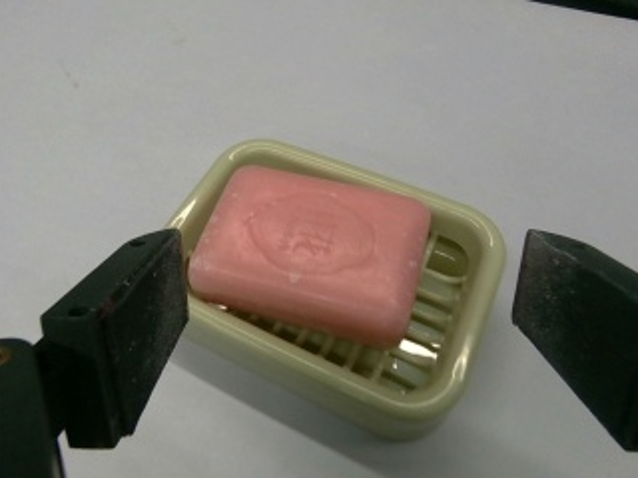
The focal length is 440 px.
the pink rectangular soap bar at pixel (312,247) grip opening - 75 millimetres.
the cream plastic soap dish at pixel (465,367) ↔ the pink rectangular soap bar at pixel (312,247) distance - 62 millimetres.
